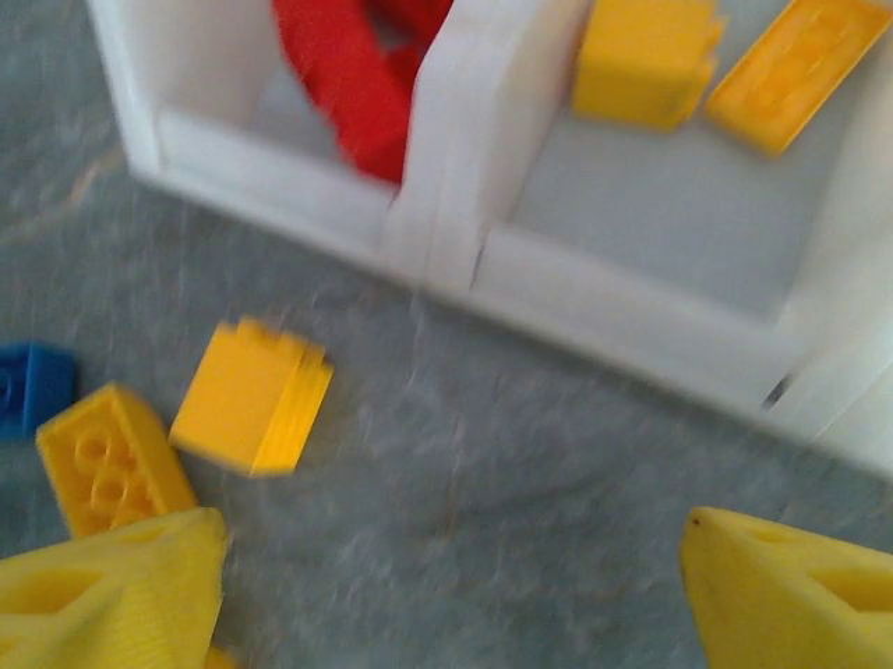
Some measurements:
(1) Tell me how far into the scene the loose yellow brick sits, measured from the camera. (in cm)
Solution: 17.1 cm.
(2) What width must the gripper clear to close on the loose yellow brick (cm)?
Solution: 4.3 cm.
